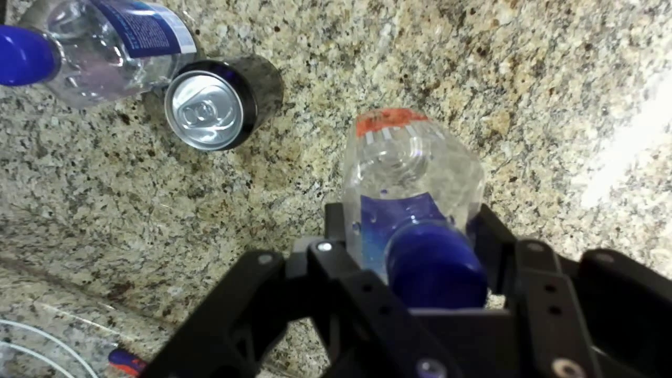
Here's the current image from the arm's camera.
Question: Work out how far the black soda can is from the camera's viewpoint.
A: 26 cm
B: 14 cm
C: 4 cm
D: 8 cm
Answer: A

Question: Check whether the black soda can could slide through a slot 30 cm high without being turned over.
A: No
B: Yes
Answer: B

